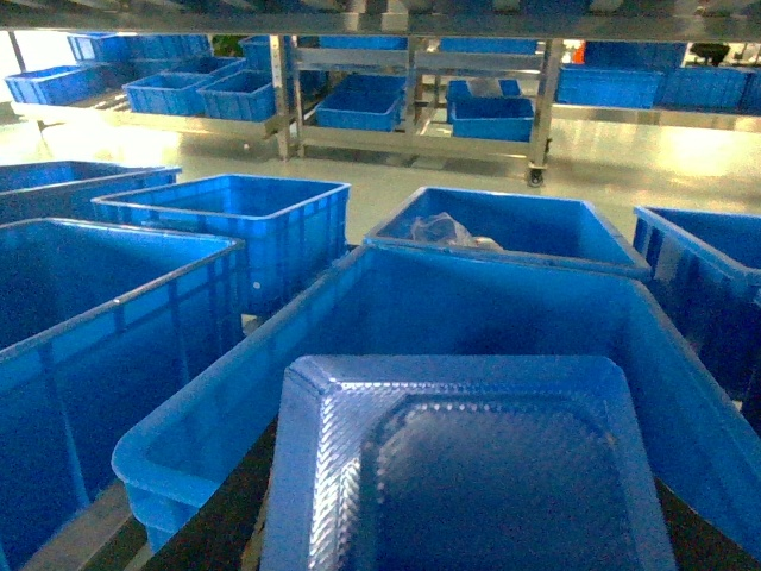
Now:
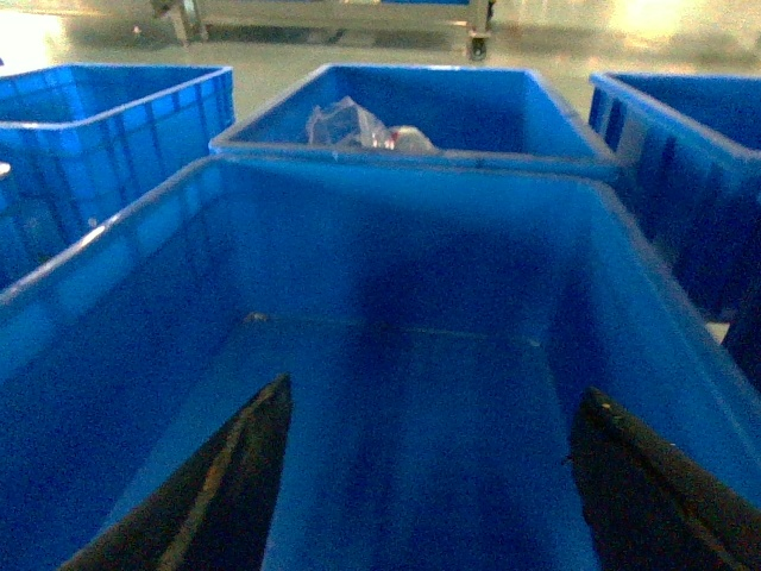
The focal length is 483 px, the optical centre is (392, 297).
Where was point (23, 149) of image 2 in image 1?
[226, 231]
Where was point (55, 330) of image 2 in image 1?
[306, 330]
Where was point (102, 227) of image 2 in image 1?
[324, 278]
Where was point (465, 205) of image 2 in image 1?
[540, 289]
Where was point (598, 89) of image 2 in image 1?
[640, 219]
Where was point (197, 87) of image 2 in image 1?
[329, 197]
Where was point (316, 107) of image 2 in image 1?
[417, 218]
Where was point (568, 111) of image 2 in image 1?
[615, 232]
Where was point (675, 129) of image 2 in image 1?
[698, 251]
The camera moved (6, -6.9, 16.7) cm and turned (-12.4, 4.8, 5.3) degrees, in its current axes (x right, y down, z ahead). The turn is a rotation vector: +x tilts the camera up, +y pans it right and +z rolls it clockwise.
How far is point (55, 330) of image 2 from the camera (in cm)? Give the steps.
In image 1: (306, 330)
Lens distortion: small
With the camera's turn undone = (306, 330) rotated by (12.4, -4.8, -5.3) degrees = (261, 235)
Parallax in x = 261 - 55 = 206 px
Pixels from centre = 261 - 392 = -131 px
Depth = (focal length × move right - pixels from centre × move ahead) / parallax = (483 × 6 - (-131) × 16.7) / 206 = (2898 - (-2187.7)) / 206 = 5085.7 / 206 = 24.7 cm
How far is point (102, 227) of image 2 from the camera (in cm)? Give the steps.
In image 1: (324, 278)
Lens distortion: small
With the camera's turn undone = (324, 278) rotated by (12.4, -4.8, -5.3) degrees = (273, 178)
Parallax in x = 273 - 102 = 171 px
Pixels from centre = 273 - 392 = -119 px
Depth = (focal length × move right - pixels from centre × move ahead) / parallax = (483 × 6 - (-119) × 16.7) / 171 = (2898 - (-1987.3)) / 171 = 4885.3 / 171 = 28.6 cm
